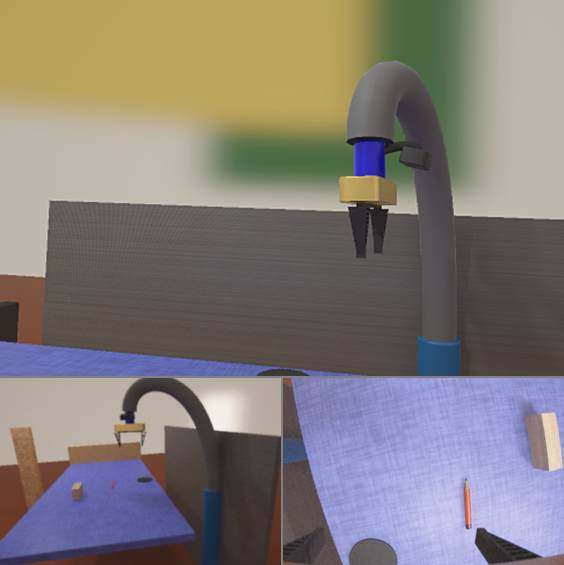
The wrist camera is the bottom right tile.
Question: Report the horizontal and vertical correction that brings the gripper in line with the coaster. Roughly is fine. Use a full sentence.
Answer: The horizontal and vertical correction to target the coaster is 5 cm to the left and 15 cm down.

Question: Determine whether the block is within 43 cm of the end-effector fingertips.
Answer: Yes

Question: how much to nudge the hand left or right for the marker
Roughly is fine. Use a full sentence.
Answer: Laterally, the marker lies away from the gripper tips by 12 cm to the right.

